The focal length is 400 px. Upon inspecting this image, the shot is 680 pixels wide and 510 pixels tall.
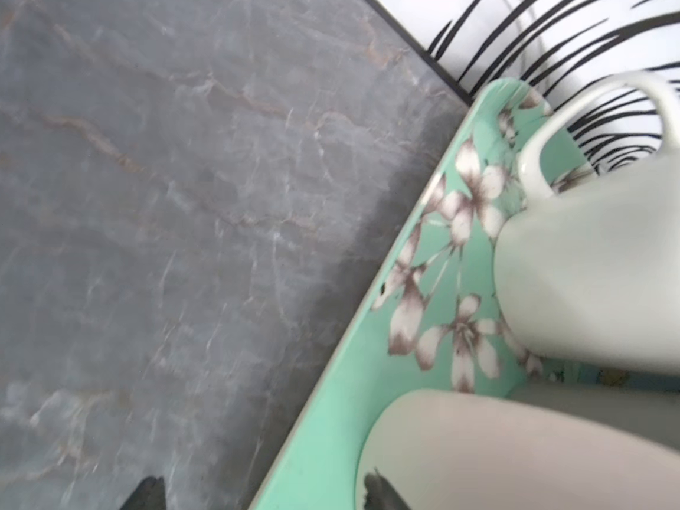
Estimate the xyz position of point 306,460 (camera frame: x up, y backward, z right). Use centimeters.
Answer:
(-7.4, -15.0, -1.4)

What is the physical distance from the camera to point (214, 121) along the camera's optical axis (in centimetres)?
15.7

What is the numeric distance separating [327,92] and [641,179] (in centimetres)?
12.9

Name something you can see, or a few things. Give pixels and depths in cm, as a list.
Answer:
- white mug (635, 268): 16.9 cm

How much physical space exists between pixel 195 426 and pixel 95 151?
0.323 ft

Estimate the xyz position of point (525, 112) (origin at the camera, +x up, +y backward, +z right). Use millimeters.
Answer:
(79, -263, 106)

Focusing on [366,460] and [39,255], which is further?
[366,460]

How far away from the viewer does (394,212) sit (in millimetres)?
206

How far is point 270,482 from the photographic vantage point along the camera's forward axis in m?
0.141

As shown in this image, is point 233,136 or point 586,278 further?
point 586,278

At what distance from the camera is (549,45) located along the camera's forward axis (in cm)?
26.7

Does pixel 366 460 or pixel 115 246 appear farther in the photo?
pixel 366 460

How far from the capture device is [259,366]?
151mm

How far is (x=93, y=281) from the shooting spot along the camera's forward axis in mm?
121

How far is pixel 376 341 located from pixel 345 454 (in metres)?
0.046

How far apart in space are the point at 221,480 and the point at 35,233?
102 mm

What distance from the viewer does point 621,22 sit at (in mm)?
252

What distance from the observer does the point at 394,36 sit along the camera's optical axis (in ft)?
0.756
